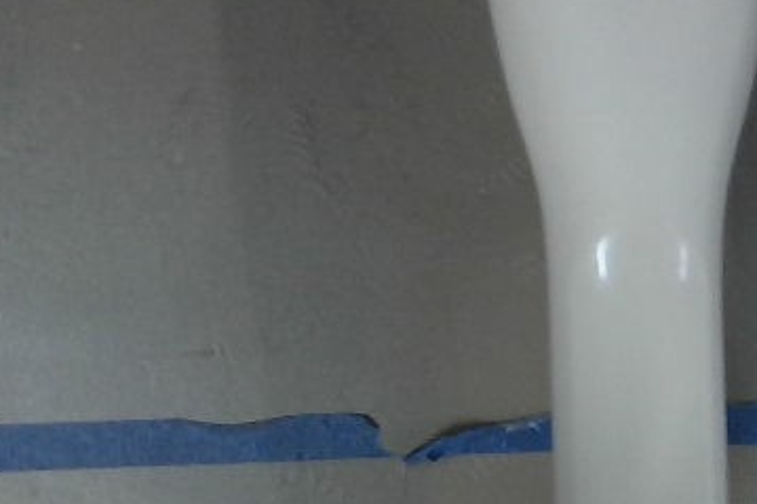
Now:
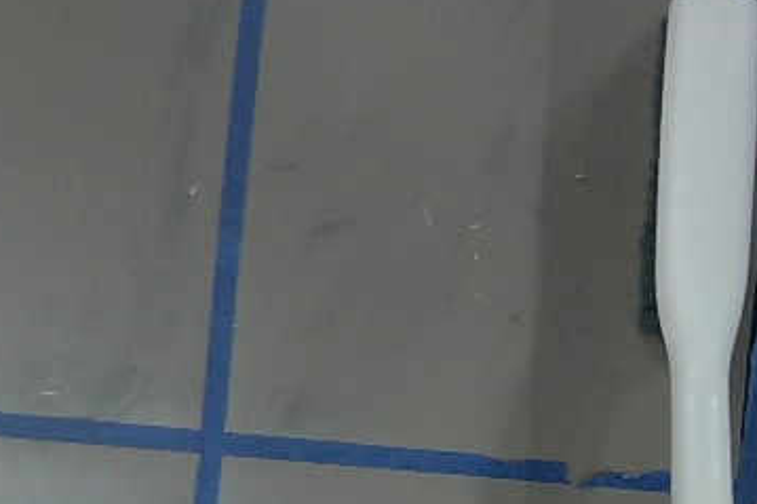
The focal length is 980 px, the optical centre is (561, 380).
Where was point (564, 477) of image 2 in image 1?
[371, 445]
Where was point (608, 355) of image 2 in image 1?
[428, 158]
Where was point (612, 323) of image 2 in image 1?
[426, 77]
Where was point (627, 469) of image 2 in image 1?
[511, 413]
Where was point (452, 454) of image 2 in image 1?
[106, 425]
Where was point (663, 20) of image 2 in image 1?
out of view
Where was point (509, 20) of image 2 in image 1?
out of view
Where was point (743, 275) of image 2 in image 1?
out of view
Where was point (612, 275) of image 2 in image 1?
out of view
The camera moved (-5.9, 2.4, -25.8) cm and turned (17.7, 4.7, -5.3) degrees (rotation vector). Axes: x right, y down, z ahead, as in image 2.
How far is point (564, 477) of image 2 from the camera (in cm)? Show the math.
In image 1: (371, 445)
Lens distortion: small
Without the rotation = (371, 445) rotated by (-17.7, -4.7, 5.3) degrees = (248, 746)
Shift in x = 248 - 564 = -316 px
Pixels from centre = 248 - 561 = -313 px
Depth = (focal length * move right - pixels from centre * move ahead) / shift = (980 * (-5.9) - (-313) * (-25.8)) / (-316) = (-5782 - 8075.4) / (-316) = -13857.4 / (-316) = 43.9 cm
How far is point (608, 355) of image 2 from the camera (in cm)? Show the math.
In image 1: (428, 158)
Lens distortion: small
Without the rotation = (428, 158) rotated by (-17.7, -4.7, 5.3) degrees = (356, 449)
Shift in x = 356 - 608 = -252 px
Pixels from centre = 356 - 561 = -205 px
Depth = (focal length * move right - pixels from centre * move ahead) / shift = (980 * (-5.9) - (-205) * (-25.8)) / (-252) = (-5782 - 5289) / (-252) = -11071 / (-252) = 43.9 cm
